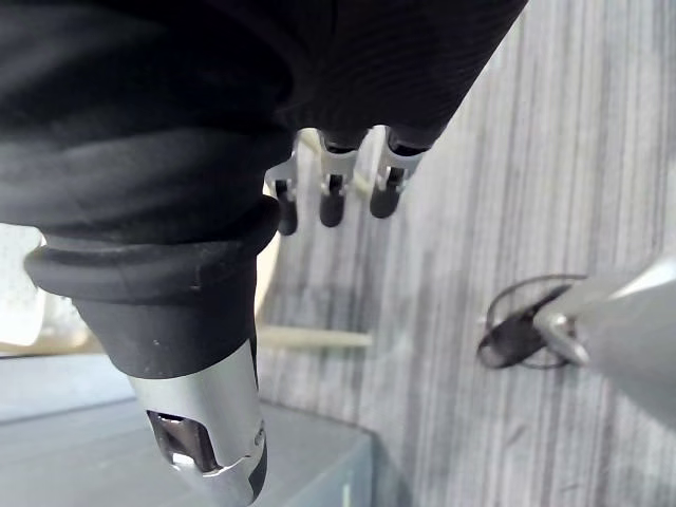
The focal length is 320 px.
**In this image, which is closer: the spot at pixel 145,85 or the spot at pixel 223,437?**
spot at pixel 145,85

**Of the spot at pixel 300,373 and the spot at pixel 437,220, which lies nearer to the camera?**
spot at pixel 437,220

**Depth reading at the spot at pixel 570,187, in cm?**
55

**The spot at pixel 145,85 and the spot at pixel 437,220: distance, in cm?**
66

